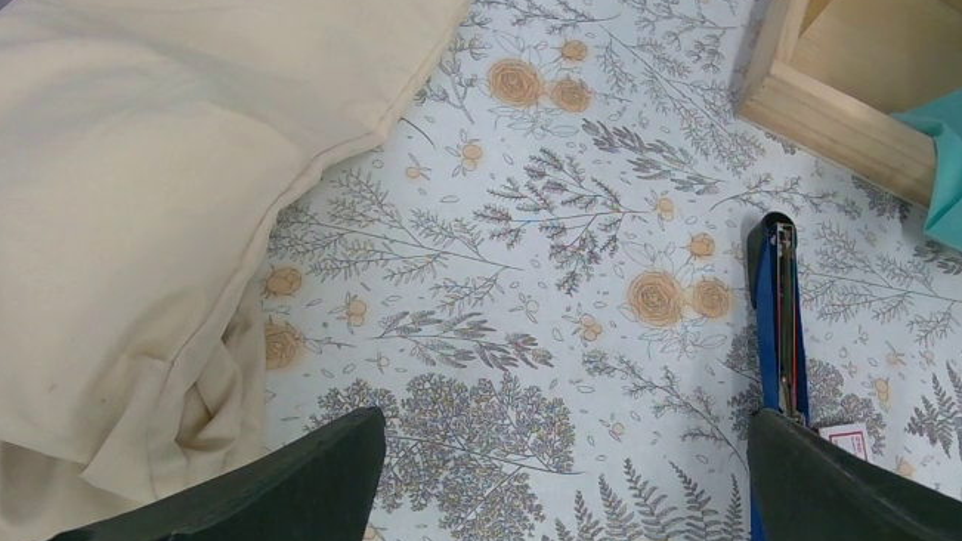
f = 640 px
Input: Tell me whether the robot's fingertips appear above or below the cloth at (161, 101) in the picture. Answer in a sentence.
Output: In the picture, the robot's fingertips are below the cloth at (161, 101).
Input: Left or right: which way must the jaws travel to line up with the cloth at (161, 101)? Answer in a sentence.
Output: The cloth at (161, 101) is positioned to the gripper's left.
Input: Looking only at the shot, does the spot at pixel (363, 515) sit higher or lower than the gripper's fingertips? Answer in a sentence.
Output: In the shot, the spot at pixel (363, 515) appears lower than the gripper's fingertips.
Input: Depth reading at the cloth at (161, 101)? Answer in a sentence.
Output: The cloth at (161, 101) is at a depth of 0.289 meters.
